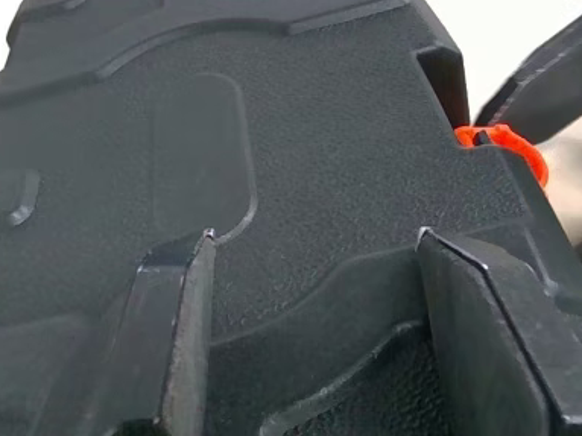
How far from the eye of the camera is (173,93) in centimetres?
13.6

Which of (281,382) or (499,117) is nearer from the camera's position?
(281,382)

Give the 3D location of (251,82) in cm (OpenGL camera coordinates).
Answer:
(-0.9, 3.1, -13.6)

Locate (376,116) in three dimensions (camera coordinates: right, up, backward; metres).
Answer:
(0.018, 0.021, -0.126)

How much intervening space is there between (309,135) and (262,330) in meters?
0.044

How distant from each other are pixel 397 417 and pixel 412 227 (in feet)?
0.100

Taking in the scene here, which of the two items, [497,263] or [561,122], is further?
[561,122]

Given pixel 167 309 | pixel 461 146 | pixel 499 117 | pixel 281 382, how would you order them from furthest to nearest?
pixel 499 117 → pixel 461 146 → pixel 281 382 → pixel 167 309

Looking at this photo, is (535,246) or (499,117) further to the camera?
(499,117)

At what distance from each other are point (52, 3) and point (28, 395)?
12.0 centimetres

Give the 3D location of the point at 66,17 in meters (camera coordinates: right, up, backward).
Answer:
(-0.065, 0.058, -0.170)

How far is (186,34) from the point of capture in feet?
0.514

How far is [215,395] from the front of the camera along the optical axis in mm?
86

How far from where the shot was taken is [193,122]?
0.129 metres

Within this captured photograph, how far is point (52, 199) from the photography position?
0.417ft

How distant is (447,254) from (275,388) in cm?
3.2

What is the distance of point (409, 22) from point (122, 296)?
117mm

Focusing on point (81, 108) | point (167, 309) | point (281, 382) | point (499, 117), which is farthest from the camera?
point (499, 117)

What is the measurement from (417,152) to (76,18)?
0.111 metres

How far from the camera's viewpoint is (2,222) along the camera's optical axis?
12.6 centimetres

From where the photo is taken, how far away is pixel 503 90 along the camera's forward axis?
7.14 inches

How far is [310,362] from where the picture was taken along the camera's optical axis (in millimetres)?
96

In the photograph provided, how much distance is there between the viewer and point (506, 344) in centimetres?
6.4
